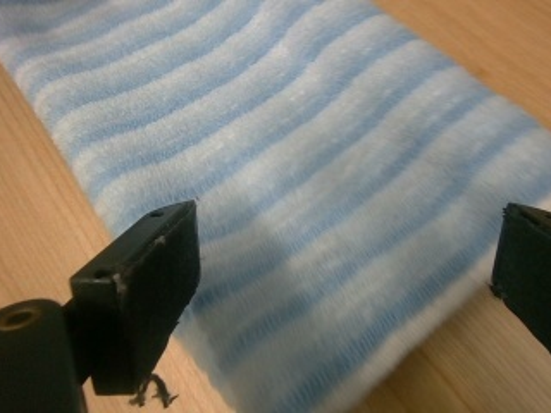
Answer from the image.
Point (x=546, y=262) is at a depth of 7.2 centimeters.
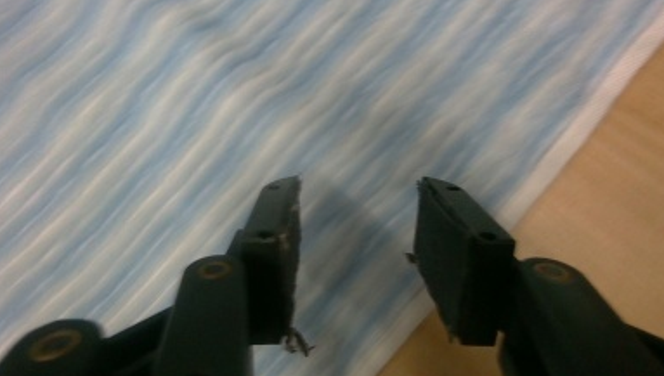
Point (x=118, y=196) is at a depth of 12.6 centimeters.
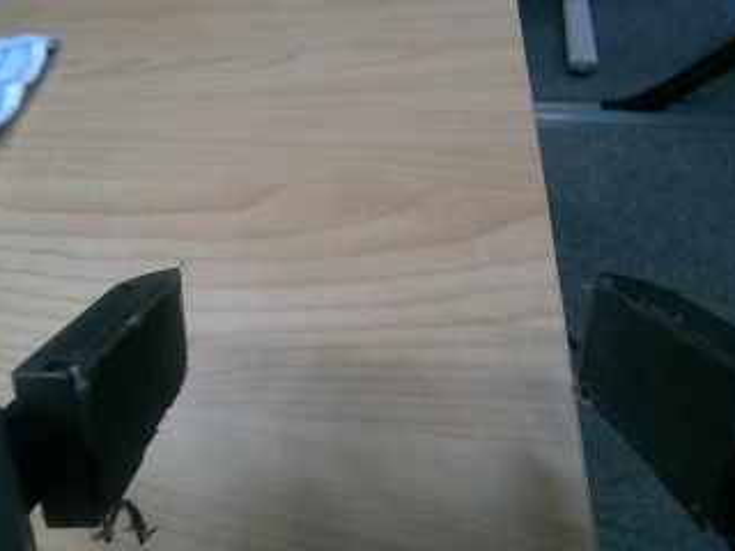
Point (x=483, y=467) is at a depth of 11.6 centimeters.
